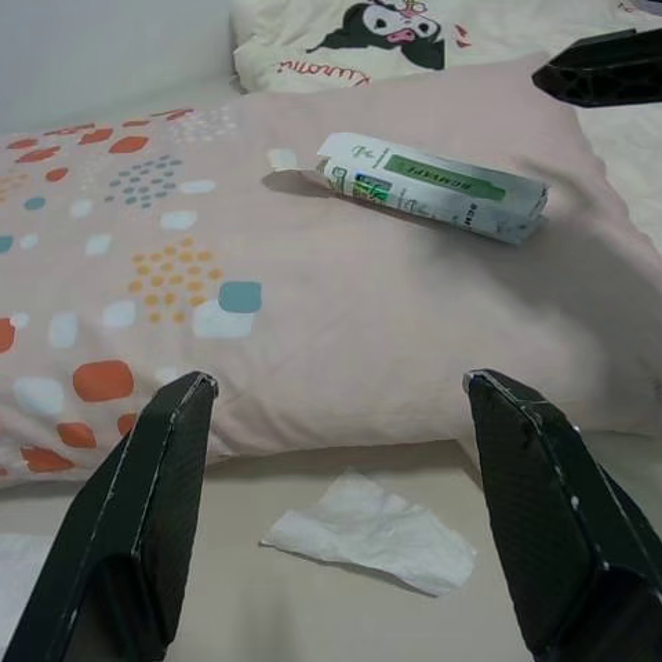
Quick question, how long is the white tissue at pixel [360, 524] in cm? Number only. 10.6
For a two-finger grasp, how wide is the white tissue at pixel [360, 524] in cm? Number only. 5.0
How far back from the lens is the white tissue at pixel [360, 524] in cm? Number only. 35.9
